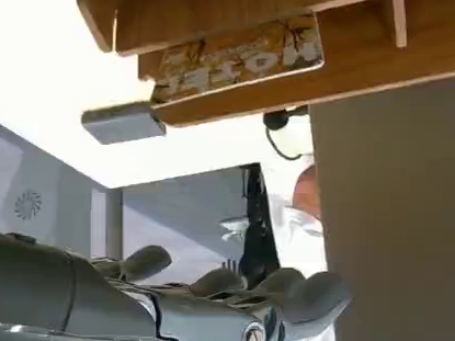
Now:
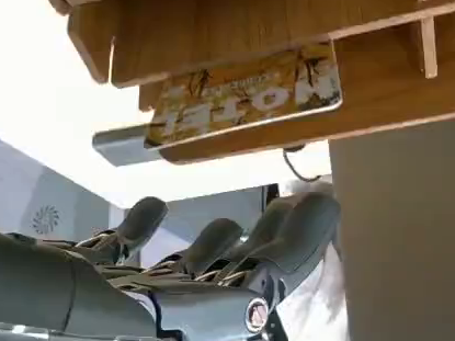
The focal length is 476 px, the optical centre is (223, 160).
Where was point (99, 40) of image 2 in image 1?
[103, 12]
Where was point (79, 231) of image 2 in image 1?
[61, 218]
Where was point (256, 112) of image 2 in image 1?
[249, 73]
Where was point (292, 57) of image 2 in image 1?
[279, 27]
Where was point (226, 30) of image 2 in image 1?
[220, 3]
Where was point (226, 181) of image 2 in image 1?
[211, 160]
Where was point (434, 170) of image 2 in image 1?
[407, 141]
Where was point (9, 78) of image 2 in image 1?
[2, 56]
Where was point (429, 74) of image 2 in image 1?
[400, 43]
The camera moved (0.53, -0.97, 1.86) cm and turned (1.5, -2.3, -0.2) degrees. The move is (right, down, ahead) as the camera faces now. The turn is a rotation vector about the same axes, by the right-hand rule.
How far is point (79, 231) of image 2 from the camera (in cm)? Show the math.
In image 1: (61, 218)
Lens distortion: small
Without the rotation = (61, 218) rotated by (-1.5, 2.3, 0.2) degrees = (81, 229)
Disparity in x = 81 - 79 = 2 px, too small to triangulate
Depth ≈ 142.7 cm
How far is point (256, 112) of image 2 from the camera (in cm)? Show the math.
In image 1: (249, 73)
Lens distortion: small
Without the rotation = (249, 73) rotated by (-1.5, 2.3, 0.2) degrees = (268, 86)
Disparity in y = 86 - 112 = -26 px
Pixels from centre = 86 - 160 = -74 px
Depth = (focal length · move down - pixels from centre · move ahead) / disparity = (476 · (-0.97) - (-74) · 1.86) / (-26) = (-461.72 - (-137.64)) / (-26) = -324.08 / (-26) = 12.5 cm
